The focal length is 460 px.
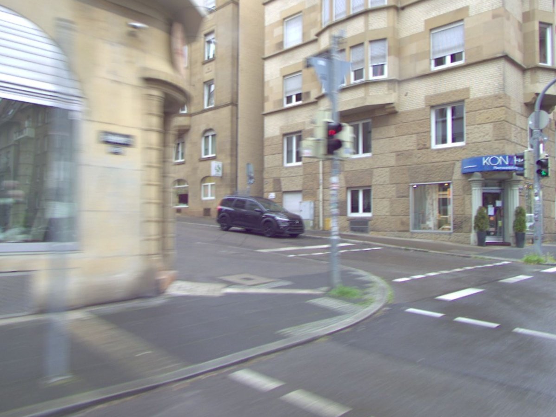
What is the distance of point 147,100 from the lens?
6765mm

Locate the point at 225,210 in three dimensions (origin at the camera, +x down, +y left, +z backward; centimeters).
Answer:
(11, 245, -2124)

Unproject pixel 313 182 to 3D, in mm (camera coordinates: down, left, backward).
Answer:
(-1321, -1784, -24894)

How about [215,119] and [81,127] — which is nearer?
[81,127]

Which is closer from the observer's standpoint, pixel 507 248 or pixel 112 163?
pixel 112 163

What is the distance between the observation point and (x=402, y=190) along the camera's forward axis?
21.7 m

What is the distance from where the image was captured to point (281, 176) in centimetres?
2645

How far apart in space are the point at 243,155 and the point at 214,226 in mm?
7177

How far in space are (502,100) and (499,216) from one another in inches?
198

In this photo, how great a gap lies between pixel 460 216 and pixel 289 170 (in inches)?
363

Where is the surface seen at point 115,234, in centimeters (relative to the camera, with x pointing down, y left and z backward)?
(35, 231, -632)

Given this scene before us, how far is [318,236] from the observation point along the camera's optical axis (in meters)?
20.0

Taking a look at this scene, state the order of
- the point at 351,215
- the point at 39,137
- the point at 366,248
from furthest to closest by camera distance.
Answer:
the point at 351,215
the point at 366,248
the point at 39,137

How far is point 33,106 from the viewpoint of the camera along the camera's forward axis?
5827mm

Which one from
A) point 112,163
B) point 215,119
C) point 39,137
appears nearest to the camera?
point 39,137

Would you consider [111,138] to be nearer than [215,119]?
Yes

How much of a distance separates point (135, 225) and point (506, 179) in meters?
17.4

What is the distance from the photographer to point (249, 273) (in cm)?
908

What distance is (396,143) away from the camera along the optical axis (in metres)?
21.9

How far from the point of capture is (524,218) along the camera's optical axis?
19171mm

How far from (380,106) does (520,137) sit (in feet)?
18.7

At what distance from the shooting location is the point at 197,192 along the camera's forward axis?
31502 mm

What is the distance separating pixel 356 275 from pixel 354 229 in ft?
44.7
